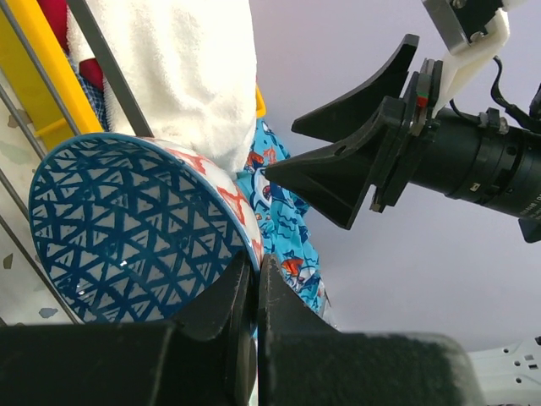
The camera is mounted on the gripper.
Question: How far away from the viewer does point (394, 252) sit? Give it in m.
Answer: 0.711 m

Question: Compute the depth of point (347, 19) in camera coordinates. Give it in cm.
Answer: 57.9 cm

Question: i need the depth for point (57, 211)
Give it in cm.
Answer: 15.6 cm

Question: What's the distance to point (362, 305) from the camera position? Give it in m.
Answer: 0.779 m

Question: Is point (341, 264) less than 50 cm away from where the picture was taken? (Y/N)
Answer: N

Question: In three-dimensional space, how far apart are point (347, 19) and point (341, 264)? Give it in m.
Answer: 0.496 m

